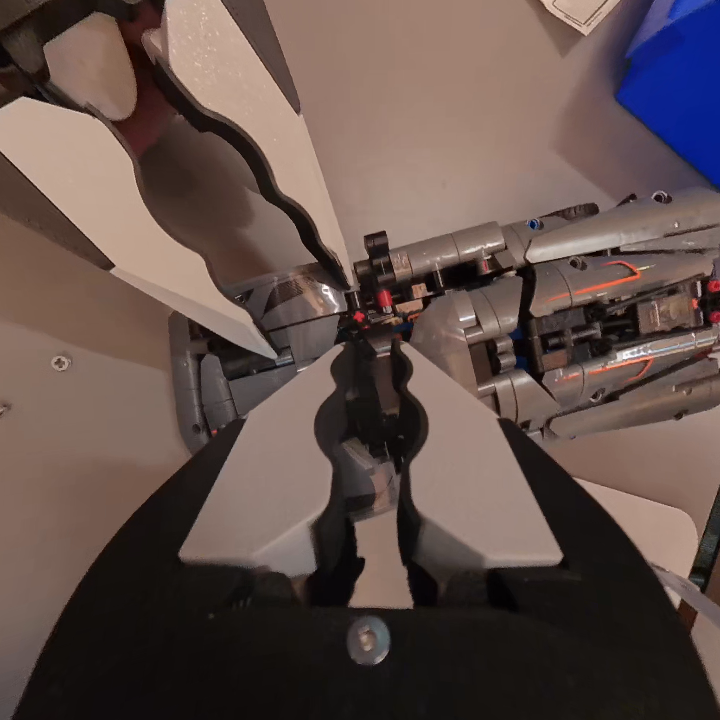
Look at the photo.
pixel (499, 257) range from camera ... 0.174 metres
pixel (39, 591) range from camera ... 0.198 metres
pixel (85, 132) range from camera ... 0.108 metres
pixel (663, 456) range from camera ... 0.263 metres
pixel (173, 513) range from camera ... 0.070 metres
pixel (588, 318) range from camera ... 0.171 metres
